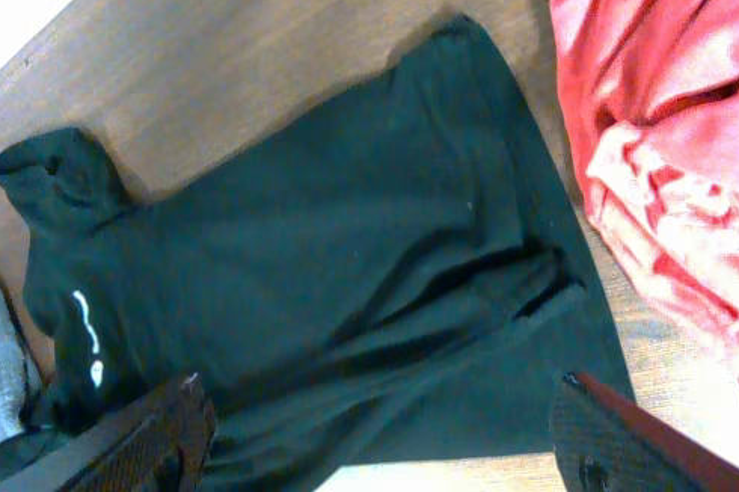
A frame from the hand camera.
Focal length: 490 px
If the two vertical halves of the frame changed places, would the part of the red garment at column 709, row 33 be found to the right of the centre line?
no
Suppose the image is mirrored so that its left and right trade places. Is the red garment at column 709, row 33 then on the right or left side?
left
